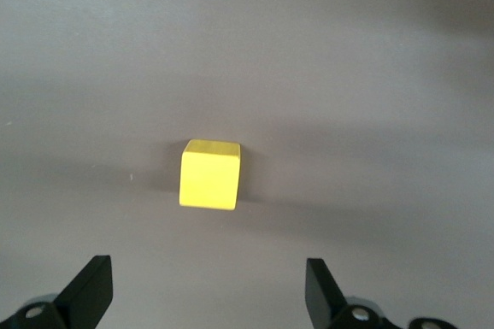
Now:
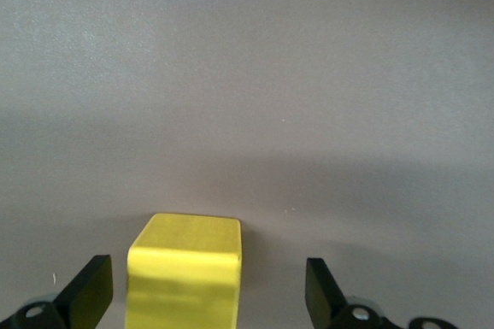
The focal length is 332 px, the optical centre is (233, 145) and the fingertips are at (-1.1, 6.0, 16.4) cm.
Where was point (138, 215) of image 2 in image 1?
[180, 140]
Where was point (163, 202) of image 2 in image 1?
[195, 133]
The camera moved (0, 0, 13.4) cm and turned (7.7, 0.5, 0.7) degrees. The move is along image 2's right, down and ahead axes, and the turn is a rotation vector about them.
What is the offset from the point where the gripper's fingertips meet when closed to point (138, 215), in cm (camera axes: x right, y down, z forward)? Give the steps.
Same point in image 1: (180, 140)
Lens distortion: small
Without the rotation = (180, 140) rotated by (-7.7, -0.5, -0.7) degrees = (177, 186)
Shift in x = 177 − 138 = 39 px
Pixels from centre = 177 − 233 = -56 px
Depth = (focal length × move right − pixels from centre × move ahead) / shift = (332 × 0 − (-56) × 13.4) / 39 = (0 − (-750.4)) / 39 = 750.4 / 39 = 19.2 cm
Right of the camera = (x − centre x) × depth / focal length = (138 − 233) × 19.2 / 332 = -5.5 cm
Down from the camera = (y − centre y) × depth / focal length = (215 − 145) × 19.2 / 332 = 4.0 cm
Offset = (right, down, depth) − fingertips = (-5.5, 4.0, 19.2) − (-1.1, 6.0, 16.4) = (-4.4, -2.0, 2.8) cm
Between the fingers? no
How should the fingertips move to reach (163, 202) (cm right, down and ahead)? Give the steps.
Same point in image 1: (195, 133)
Lens distortion: small
Without the rotation = (195, 133) rotated by (-7.7, -0.5, -0.7) degrees = (192, 178)
Shift in x = 192 − 163 = 29 px
Pixels from centre = 192 − 233 = -41 px
Depth = (focal length × move right − pixels from centre × move ahead) / shift = (332 × 0 − (-41) × 13.4) / 29 = (0 − (-549.4)) / 29 = 549.4 / 29 = 18.9 cm
Right of the camera = (x − centre x) × depth / focal length = (163 − 233) × 18.9 / 332 = -4.0 cm
Down from the camera = (y − centre y) × depth / focal length = (202 − 145) × 18.9 / 332 = 3.2 cm
Offset = (right, down, depth) − fingertips = (-4.0, 3.2, 18.9) − (-1.1, 6.0, 16.4) = (-2.9, -2.8, 2.5) cm
Between the fingers? no
